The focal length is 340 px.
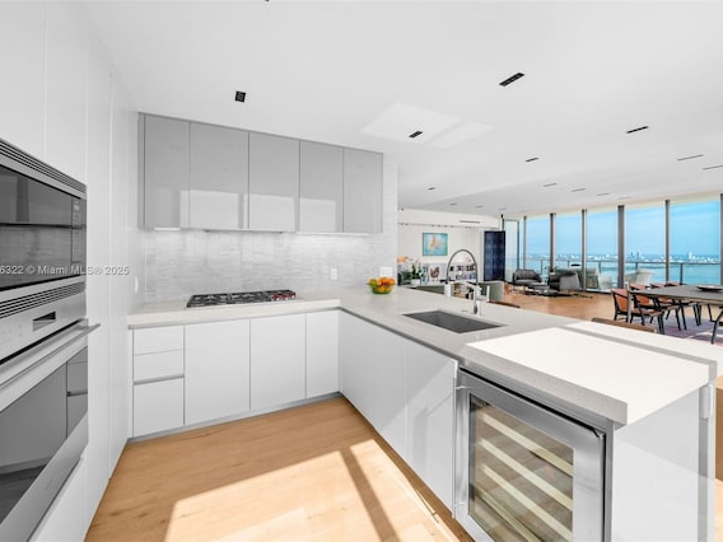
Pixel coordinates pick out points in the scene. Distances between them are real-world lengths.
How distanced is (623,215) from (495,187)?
5.38m

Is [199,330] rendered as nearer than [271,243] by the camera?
Yes

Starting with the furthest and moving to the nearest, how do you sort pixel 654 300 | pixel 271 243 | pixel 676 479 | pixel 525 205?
pixel 525 205
pixel 654 300
pixel 271 243
pixel 676 479

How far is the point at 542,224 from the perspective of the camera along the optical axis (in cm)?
1136

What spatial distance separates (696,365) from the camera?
108 centimetres

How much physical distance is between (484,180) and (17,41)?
17.8ft

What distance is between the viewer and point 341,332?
9.14ft

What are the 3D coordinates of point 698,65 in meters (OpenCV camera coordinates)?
(2.06, -1.26, 1.99)

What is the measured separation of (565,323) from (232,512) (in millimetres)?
1974

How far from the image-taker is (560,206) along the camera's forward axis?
9183mm

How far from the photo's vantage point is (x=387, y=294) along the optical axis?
3.16 meters

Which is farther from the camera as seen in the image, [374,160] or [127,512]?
[374,160]

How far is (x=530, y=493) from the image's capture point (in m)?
1.23

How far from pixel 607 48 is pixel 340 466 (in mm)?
2819

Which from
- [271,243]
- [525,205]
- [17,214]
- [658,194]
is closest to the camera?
[17,214]

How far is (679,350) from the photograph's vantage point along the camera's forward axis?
1.24 m

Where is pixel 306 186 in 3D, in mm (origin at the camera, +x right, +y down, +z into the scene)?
(-500, -773, 3112)

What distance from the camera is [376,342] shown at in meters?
2.21

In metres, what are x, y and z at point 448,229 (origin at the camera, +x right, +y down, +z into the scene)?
(2.89, -1.36, 11.04)

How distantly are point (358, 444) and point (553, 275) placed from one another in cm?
936

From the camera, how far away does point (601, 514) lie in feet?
3.08

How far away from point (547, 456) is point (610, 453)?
261mm
